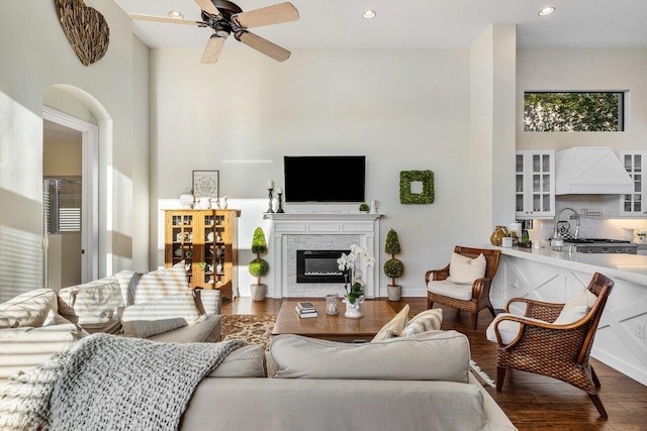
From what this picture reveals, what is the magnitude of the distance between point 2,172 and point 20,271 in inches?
32.1

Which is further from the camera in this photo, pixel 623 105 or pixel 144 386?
pixel 623 105

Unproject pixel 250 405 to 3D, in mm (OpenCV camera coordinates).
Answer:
(-250, 649, 1154)

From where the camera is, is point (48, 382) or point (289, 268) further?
point (289, 268)

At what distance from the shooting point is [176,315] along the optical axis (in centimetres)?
252

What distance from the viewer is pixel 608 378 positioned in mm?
2740

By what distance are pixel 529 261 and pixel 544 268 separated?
0.95 feet

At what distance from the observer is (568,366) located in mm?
2297

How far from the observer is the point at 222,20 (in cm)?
273

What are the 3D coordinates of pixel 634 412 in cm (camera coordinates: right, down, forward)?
(210, 133, 228)

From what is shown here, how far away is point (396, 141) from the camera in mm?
5340

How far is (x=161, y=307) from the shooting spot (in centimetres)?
246

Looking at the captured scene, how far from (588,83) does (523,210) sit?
2385mm

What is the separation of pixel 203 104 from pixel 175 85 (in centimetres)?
52

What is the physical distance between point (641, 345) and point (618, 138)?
155 inches

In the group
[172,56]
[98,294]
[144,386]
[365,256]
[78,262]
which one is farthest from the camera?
[172,56]

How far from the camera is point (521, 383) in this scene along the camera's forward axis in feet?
8.68

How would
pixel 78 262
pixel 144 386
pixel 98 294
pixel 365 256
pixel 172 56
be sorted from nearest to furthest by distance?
pixel 144 386
pixel 98 294
pixel 365 256
pixel 78 262
pixel 172 56

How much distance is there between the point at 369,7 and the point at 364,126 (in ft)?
5.35

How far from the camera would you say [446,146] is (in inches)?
210

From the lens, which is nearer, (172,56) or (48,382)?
(48,382)

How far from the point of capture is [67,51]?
11.0 feet

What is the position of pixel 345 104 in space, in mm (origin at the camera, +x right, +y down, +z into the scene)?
(343, -1755, 5332)
